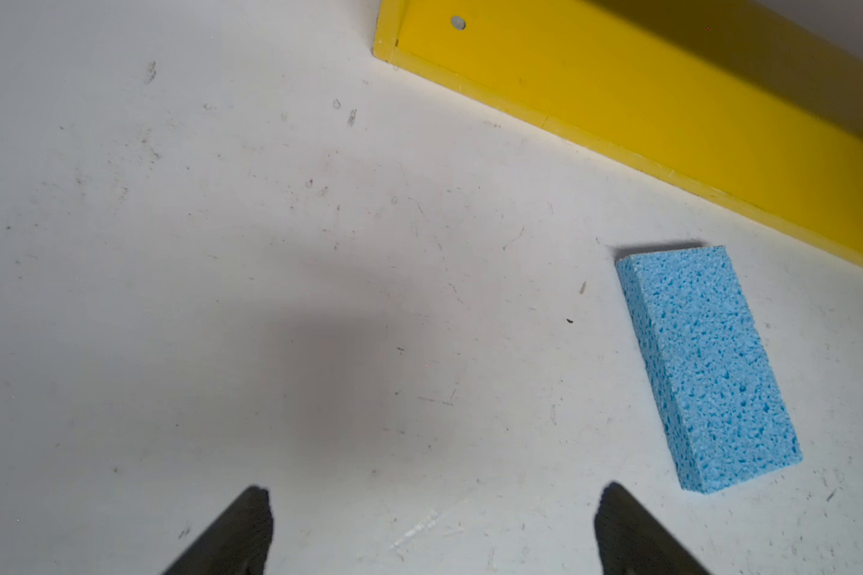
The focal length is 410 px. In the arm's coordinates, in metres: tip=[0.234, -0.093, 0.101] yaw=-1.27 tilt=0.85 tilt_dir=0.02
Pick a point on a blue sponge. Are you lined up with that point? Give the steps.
Blue sponge: pixel (713, 382)
Spot straight below the gripper: (369, 464)
Error right in the image ≈ 0.186 m
Error up in the image ≈ 0.036 m
Image right, in the arm's axes = (cos(yaw), sin(yaw)) = (cos(-1.27), sin(-1.27)) = (0.296, -0.955)
Image up, in the arm's axes = (-sin(yaw), cos(yaw)) = (0.955, 0.296)
Move = error right × image right + error up × image up = 0.186 × (0.296, -0.955) + 0.036 × (0.955, 0.296) = (0.089, -0.167) m
New position = tip + move = (0.234, -0.093) + (0.089, -0.167) = (0.323, -0.260) m
Length of the move = √(0.089² + (-0.167)²) = 0.189 m
Lined up (within 0.02 m)? 0.189 ≥ 0.02, so no
